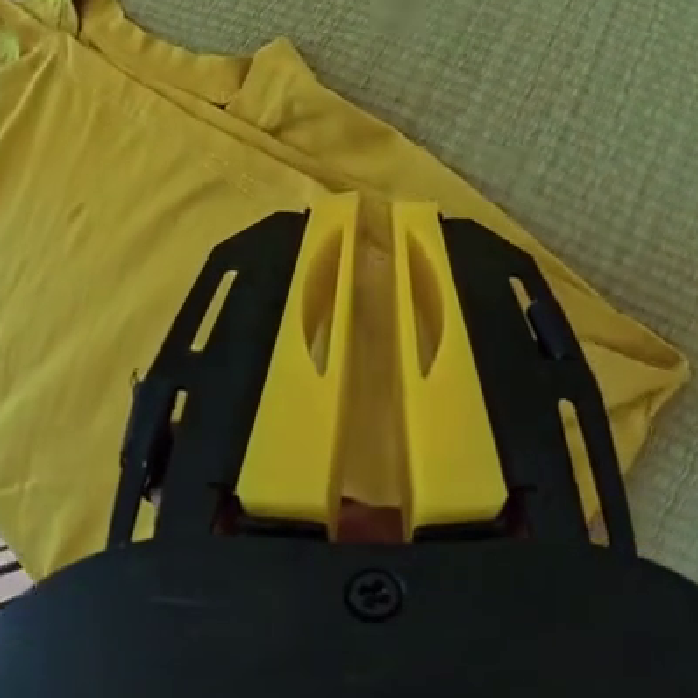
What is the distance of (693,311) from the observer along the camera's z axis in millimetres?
204

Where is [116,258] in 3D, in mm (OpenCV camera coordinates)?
(-149, -51, 293)

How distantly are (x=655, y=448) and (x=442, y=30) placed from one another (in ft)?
0.824

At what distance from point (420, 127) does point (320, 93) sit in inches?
2.29

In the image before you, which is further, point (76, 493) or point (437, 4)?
point (76, 493)

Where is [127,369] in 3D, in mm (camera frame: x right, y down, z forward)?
(-134, 17, 287)

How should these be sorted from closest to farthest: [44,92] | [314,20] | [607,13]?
[607,13] → [314,20] → [44,92]

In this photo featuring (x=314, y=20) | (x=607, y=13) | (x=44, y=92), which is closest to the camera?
(x=607, y=13)

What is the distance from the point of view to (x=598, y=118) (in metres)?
0.213

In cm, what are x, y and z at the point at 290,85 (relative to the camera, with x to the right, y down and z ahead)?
(-3.5, -14.3, 24.4)

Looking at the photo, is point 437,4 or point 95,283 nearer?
point 437,4

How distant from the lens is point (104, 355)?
0.293m

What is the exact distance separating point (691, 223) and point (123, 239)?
0.327m

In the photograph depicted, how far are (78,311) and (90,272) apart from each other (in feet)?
0.088

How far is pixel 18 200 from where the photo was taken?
325 mm

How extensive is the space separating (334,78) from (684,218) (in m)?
0.210

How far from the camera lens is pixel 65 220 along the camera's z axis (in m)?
0.308

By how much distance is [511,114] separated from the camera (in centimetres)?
22.8

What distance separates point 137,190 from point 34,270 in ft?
0.354

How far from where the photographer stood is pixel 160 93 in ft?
0.935

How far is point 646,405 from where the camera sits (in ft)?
0.655

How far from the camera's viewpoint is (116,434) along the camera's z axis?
289 mm

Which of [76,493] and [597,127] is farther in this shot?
[76,493]
